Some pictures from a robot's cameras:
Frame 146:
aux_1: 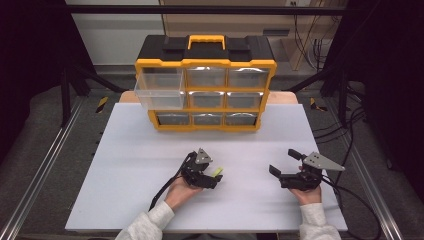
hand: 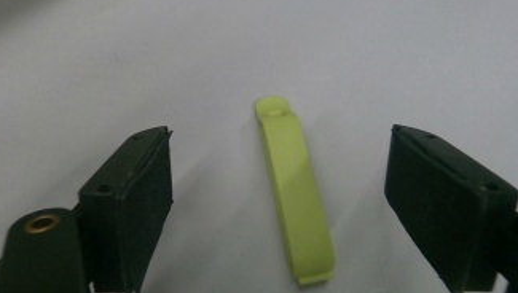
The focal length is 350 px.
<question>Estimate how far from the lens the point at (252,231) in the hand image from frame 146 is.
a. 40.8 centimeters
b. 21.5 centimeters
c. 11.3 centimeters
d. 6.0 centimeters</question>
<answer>c</answer>
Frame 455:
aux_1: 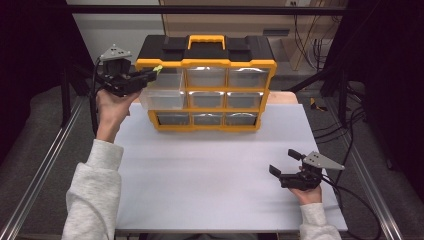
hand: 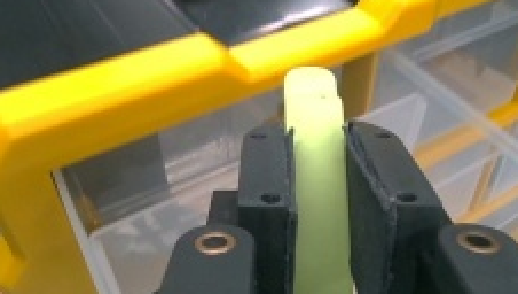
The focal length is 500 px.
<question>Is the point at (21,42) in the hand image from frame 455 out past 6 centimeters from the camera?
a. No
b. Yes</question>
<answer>b</answer>
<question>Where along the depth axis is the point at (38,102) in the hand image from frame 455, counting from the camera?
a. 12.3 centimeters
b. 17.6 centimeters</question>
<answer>a</answer>
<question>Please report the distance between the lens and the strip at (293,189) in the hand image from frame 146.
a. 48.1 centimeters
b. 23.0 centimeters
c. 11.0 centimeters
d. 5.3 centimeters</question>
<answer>c</answer>
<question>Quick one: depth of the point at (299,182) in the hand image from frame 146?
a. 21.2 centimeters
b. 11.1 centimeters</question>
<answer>b</answer>
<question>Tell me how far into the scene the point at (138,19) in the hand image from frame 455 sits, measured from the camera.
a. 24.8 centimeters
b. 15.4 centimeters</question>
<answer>b</answer>
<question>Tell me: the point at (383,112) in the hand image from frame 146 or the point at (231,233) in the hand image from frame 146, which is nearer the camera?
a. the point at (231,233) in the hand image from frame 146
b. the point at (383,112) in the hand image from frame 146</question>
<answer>a</answer>
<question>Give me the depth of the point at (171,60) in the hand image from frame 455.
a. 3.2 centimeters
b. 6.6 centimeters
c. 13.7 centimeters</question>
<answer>c</answer>
